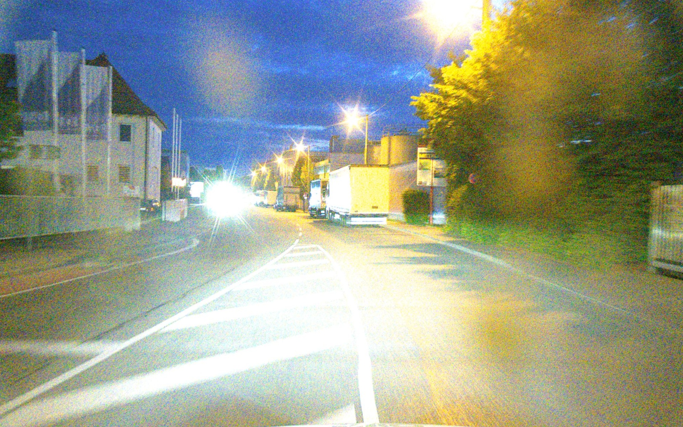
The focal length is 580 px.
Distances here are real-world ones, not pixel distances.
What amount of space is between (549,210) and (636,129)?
5.85m

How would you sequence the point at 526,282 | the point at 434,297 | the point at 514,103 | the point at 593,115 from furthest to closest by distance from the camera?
the point at 514,103 > the point at 593,115 > the point at 526,282 > the point at 434,297

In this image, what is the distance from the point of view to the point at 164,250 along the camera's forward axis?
64.9 feet

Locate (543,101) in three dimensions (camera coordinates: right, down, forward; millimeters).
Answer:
(4883, -2593, 13901)

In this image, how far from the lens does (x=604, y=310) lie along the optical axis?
29.0 feet

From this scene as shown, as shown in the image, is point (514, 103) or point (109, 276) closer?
point (109, 276)

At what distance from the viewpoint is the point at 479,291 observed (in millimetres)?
10702

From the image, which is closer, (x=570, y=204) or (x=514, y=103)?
(x=570, y=204)

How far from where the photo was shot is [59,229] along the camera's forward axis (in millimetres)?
19525

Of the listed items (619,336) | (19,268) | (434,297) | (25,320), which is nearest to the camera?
(619,336)

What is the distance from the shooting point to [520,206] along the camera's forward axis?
64.0 ft

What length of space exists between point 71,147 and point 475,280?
125ft

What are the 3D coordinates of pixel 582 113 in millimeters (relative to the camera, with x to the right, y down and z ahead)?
(6339, -2492, 15085)

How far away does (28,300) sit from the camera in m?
9.46

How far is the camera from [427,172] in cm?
3748

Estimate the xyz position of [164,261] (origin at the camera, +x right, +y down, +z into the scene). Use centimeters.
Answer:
(-479, 125, 1566)

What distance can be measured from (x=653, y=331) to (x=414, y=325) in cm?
306

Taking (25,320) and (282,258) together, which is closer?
(25,320)

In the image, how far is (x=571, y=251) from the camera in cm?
1444

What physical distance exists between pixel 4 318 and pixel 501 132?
13.6 meters

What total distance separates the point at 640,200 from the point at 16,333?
1216 centimetres

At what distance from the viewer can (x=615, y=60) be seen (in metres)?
12.2

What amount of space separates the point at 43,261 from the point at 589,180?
530 inches
